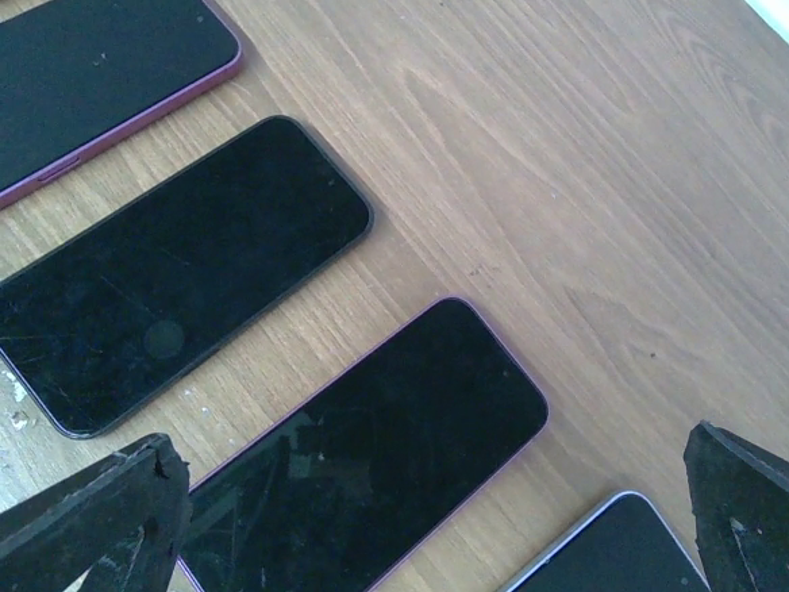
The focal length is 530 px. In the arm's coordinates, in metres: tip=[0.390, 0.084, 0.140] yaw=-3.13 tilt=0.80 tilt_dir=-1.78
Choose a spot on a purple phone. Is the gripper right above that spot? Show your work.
Purple phone: pixel (314, 514)
Going straight down, the gripper lands at: (370, 459)
Gap right in the image ≈ -0.020 m
Gap up in the image ≈ -0.020 m
Image right, in the arm's axes = (cos(yaw), sin(yaw)) = (cos(-3.13), sin(-3.13)) = (-1.000, -0.012)
Image up, in the arm's axes = (-sin(yaw), cos(yaw)) = (0.012, -1.000)
Move = gap right · image right + gap up · image up = -0.020 · (-1.000, -0.012) + (-0.020) · (0.012, -1.000) = (0.020, 0.020) m
New position = tip + move = (0.390, 0.084) + (0.020, 0.020) = (0.410, 0.104) m
Distance to move = √(0.020² + 0.020²) = 0.028 m
Lined up (within 0.02 m)? 0.028 ≥ 0.02, so no
